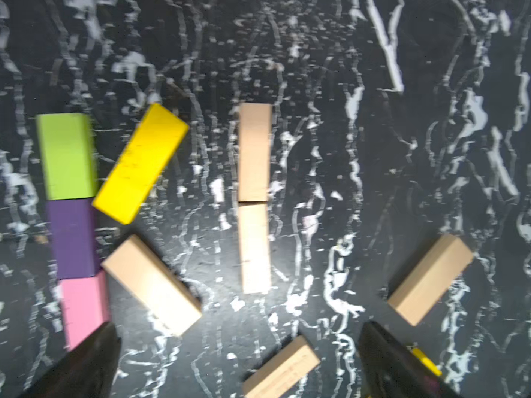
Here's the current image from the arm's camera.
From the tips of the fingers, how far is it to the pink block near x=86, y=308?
The separation between the fingertips and the pink block near x=86, y=308 measures 7.0 inches.
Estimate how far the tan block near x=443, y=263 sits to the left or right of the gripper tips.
The side-to-side move that centers the gripper on the tan block near x=443, y=263 is 7.7 inches right.
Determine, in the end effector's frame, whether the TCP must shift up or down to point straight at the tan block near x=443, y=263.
To aim directly at the tan block near x=443, y=263, the end effector must shift, in its own frame, down.
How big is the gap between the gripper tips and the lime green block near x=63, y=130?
The distance separating the lime green block near x=63, y=130 from the fingertips is 7.5 inches.
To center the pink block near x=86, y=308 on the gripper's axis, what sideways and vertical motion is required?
In the gripper frame, pointing the fingers straight at the pink block near x=86, y=308 calls for a shift of 5.1 inches left and 3.4 inches down.
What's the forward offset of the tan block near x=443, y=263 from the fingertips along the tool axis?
In the pointing direction, the distance still to close between the jaws and the tan block near x=443, y=263 is 5.0 inches.
